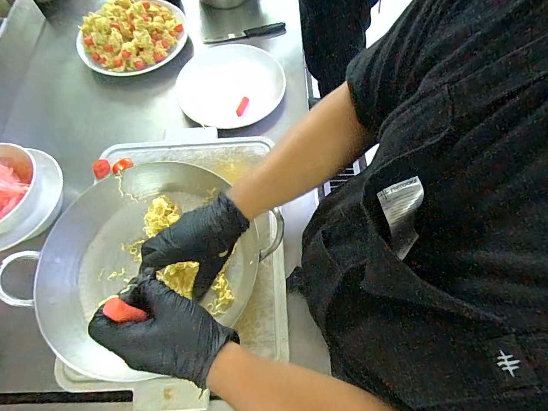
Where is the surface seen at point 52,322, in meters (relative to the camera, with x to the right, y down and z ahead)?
(-0.310, 0.164, 0.433)

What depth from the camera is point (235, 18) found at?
94.8 centimetres

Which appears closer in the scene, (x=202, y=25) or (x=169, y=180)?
(x=169, y=180)

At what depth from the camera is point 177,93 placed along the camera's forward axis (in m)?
0.678

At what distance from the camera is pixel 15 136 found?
65.2 cm

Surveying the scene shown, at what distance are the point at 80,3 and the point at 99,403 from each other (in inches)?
41.62

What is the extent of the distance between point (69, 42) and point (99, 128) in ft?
1.070

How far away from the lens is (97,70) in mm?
720

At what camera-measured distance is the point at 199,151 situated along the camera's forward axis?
605mm

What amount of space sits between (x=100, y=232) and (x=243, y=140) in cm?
30.5

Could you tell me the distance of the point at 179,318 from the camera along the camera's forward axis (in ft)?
0.895

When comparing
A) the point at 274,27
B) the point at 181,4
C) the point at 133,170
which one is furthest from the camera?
the point at 181,4

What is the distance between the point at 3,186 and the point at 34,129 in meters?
0.261

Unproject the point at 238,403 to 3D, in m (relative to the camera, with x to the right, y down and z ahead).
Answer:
(-0.030, 0.167, 0.263)

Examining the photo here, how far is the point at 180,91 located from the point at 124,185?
10.38 inches

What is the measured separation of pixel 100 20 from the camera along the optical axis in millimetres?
713

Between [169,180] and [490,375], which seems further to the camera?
[169,180]

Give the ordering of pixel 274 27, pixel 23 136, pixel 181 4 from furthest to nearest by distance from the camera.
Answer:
1. pixel 181 4
2. pixel 274 27
3. pixel 23 136

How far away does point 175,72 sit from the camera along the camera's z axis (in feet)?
2.409

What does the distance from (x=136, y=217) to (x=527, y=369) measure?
22.14 inches

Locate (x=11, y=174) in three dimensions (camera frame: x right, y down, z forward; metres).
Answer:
(-0.418, -0.049, 0.492)

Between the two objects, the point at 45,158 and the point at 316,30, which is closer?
the point at 45,158

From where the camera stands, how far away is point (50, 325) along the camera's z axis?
1.406 feet
